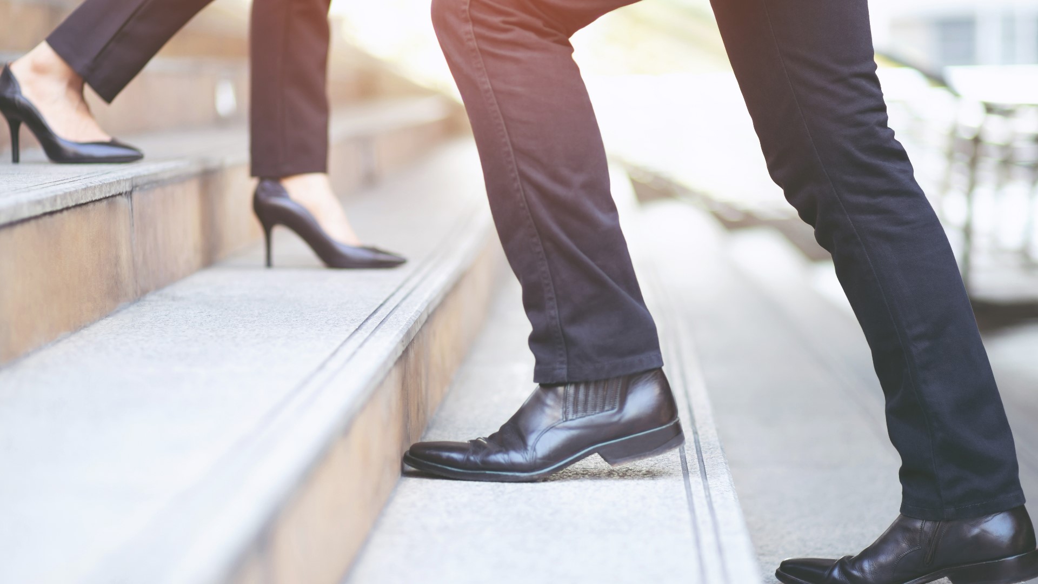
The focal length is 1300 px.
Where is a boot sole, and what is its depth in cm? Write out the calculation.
Pixel: (601, 449)
Opposite edges: (408, 465), (684, 440)
Span in pixels = sqrt((684 - 408)**2 + (465 - 440)**2) = 277 px
Actual span ~ 29.5 cm
Distance = focal length * actual span / span in pixels = 1300 * 29.5 / 277 = 138.4 cm
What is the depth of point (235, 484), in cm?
104.9
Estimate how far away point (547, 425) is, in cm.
136.7
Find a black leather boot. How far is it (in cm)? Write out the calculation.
Pixel: (564, 431)
Opposite edges: (408, 464), (676, 406)
Span in pixels = sqrt((676 - 408)**2 + (464 - 406)**2) = 274 px
Actual span ~ 29.0 cm
Distance = focal length * actual span / span in pixels = 1300 * 29.0 / 274 = 137.6 cm
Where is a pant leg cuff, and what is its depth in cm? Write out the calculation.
Pixel: (964, 509)
Opposite edges: (902, 515), (1025, 501)
Span in pixels = sqrt((1025 - 902)**2 + (515 - 501)**2) = 124 px
Actual span ~ 12.4 cm
Distance = focal length * actual span / span in pixels = 1300 * 12.4 / 124 = 130.0 cm
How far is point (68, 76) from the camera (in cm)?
171.1
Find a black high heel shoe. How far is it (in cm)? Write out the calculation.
Pixel: (311, 231)
Opposite edges: (252, 198), (396, 266)
Span in pixels = sqrt((396 - 252)**2 + (266 - 198)**2) = 159 px
Actual span ~ 22.7 cm
Distance = focal length * actual span / span in pixels = 1300 * 22.7 / 159 = 185.6 cm
